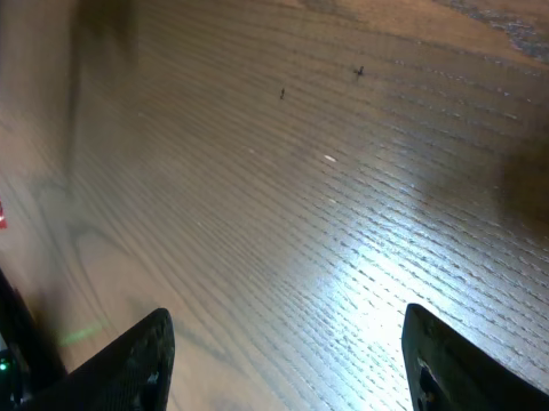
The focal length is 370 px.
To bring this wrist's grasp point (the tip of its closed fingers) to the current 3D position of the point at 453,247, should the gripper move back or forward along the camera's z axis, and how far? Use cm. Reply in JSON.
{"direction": "forward", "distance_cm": 3.1}

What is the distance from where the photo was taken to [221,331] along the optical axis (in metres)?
0.21

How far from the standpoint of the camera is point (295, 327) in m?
0.17

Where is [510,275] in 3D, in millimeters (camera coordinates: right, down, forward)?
(75, 22, 116)

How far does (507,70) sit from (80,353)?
15.36 inches

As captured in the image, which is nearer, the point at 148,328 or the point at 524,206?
the point at 148,328

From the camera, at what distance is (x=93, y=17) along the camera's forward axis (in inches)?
10.49

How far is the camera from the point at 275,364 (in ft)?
0.61

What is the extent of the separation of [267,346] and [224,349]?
1.35 inches

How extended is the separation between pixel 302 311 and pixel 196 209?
8.5 centimetres

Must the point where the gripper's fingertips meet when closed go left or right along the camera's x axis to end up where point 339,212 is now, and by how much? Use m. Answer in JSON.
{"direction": "right", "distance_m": 0.025}

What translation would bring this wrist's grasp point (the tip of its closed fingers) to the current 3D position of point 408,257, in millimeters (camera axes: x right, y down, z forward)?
(48, -15, 41)

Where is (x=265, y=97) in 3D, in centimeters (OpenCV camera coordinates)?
(-0.4, -5.0, 17.2)

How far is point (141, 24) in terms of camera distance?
22.9 cm

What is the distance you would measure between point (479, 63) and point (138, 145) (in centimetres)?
20.1

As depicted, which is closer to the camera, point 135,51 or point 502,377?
point 502,377

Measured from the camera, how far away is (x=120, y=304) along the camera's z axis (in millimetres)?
285

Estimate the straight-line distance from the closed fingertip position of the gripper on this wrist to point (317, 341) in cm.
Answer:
8.0

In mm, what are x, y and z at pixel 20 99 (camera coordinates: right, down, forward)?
(-257, -107, 376)

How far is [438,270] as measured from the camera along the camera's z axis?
0.13 m

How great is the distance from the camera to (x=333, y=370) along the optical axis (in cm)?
16.3

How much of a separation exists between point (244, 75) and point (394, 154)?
0.09 metres

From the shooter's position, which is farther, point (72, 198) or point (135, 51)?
point (72, 198)

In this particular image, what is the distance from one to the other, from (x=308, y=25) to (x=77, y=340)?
34.7 centimetres

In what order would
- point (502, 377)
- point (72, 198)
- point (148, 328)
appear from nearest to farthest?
point (502, 377), point (148, 328), point (72, 198)

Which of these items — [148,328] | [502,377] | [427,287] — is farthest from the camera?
[427,287]

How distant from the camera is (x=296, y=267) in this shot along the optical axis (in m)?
0.17
